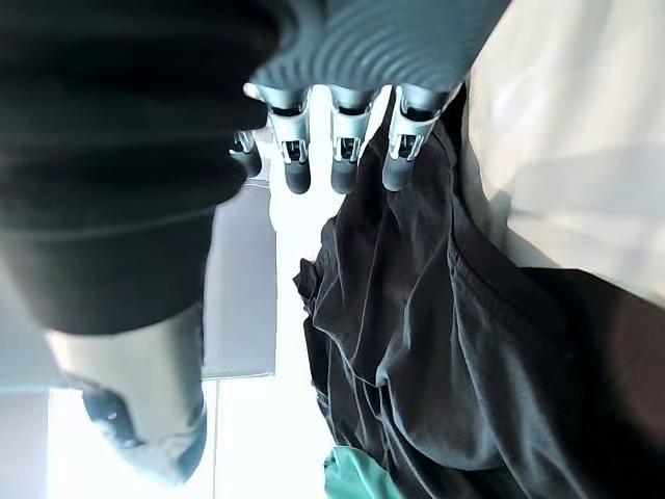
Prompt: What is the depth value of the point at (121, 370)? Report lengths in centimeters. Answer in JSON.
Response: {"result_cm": 6.8}

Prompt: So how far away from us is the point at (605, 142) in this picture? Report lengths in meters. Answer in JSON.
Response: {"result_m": 0.141}

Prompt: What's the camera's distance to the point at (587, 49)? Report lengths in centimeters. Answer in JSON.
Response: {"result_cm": 14.7}

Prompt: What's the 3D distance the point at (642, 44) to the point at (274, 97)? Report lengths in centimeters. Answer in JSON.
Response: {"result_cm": 15.8}

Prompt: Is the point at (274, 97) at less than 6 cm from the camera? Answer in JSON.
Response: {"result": false}

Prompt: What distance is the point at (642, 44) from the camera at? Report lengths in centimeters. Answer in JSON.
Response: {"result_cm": 12.8}

